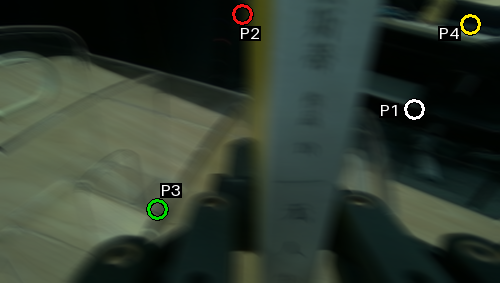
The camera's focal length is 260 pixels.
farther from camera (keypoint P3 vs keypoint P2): Keypoint P2.
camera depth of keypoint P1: 1.35 m.
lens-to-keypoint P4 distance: 1.27 m.
